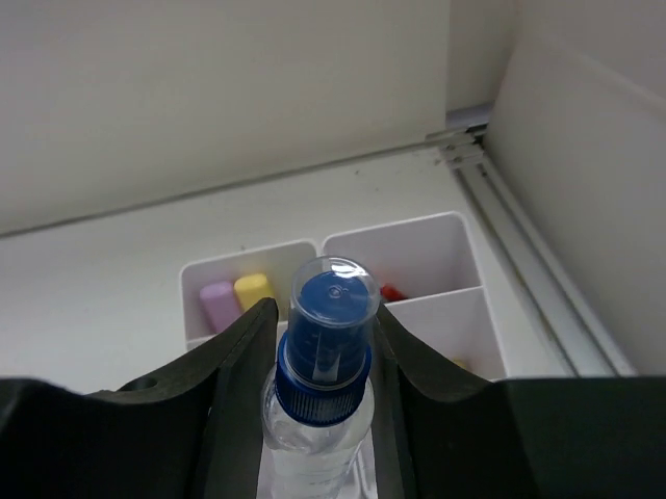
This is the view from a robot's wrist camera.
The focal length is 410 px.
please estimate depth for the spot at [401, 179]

Approximately 0.509 m

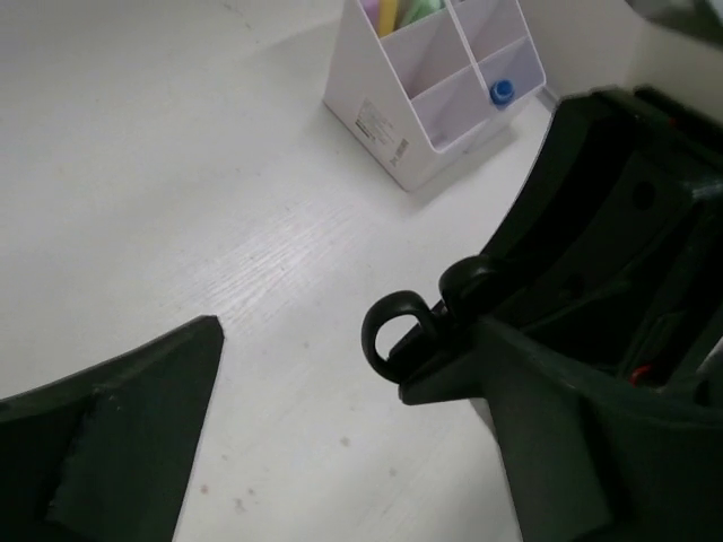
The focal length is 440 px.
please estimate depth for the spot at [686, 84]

Approximately 0.122 m

